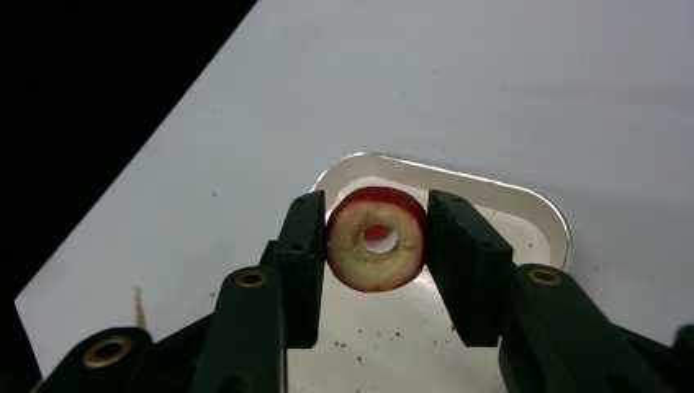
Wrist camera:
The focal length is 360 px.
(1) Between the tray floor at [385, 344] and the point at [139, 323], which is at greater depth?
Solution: the point at [139, 323]
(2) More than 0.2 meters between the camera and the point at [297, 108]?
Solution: yep
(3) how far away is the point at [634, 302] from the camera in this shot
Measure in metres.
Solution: about 0.139 meters
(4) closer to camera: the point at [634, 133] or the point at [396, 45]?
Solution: the point at [634, 133]
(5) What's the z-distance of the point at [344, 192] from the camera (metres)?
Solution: about 0.241 meters
